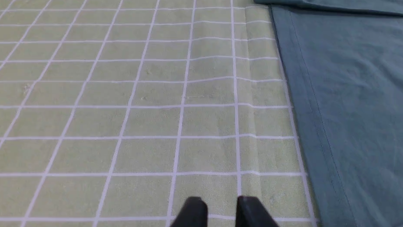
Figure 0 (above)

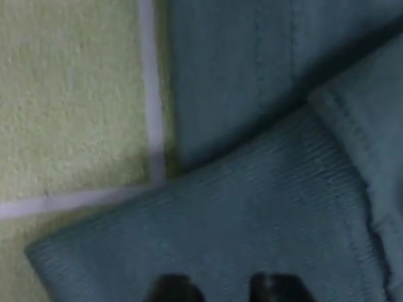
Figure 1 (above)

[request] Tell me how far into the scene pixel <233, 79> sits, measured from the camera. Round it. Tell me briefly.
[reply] 0.16m, roughly.
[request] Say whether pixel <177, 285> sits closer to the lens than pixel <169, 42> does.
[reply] Yes.
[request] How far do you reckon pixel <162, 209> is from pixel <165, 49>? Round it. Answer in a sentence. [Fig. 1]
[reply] The distance is about 0.03m.
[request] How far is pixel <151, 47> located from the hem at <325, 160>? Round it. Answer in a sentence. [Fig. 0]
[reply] They're about 0.23m apart.
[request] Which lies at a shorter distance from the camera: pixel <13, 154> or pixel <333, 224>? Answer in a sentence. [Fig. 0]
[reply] The nearer one is pixel <333, 224>.
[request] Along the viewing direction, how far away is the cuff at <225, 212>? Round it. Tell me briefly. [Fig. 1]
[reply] Close to 0.17m.
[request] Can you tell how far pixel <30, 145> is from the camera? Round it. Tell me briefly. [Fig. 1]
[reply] About 0.16m from the camera.
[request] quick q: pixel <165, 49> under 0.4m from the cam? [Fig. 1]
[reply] Yes.
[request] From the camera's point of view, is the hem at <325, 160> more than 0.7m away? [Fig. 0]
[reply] No.
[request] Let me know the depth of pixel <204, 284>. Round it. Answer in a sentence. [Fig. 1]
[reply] That's 0.17m.
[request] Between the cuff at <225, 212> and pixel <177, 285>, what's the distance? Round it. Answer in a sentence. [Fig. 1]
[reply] I get 0.06m.
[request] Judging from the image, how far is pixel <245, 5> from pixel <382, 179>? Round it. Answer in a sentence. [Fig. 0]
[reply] The distance is about 0.30m.
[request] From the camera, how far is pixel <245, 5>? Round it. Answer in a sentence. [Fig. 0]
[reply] That's 0.50m.
